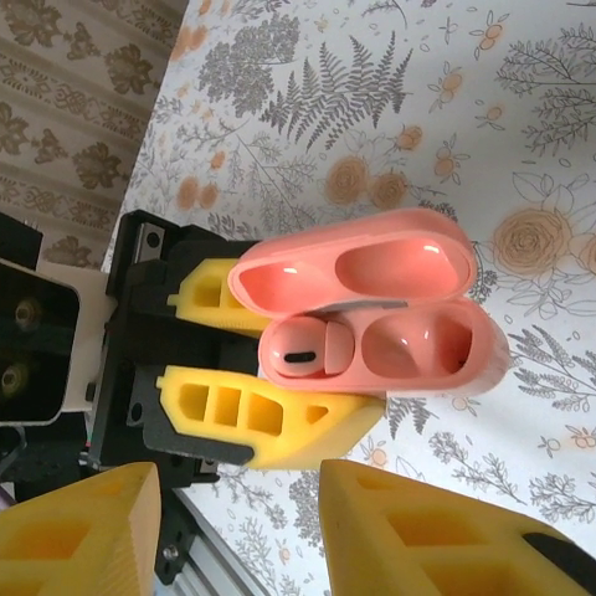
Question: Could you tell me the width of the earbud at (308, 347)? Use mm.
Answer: About 15 millimetres

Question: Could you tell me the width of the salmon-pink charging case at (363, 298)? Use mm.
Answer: About 50 millimetres

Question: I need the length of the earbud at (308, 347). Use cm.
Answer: About 2.0 centimetres

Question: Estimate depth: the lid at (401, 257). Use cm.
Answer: About 10.4 centimetres

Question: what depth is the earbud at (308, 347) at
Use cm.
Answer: About 12.0 centimetres

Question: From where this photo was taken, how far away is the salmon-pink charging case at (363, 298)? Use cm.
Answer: About 11.4 centimetres

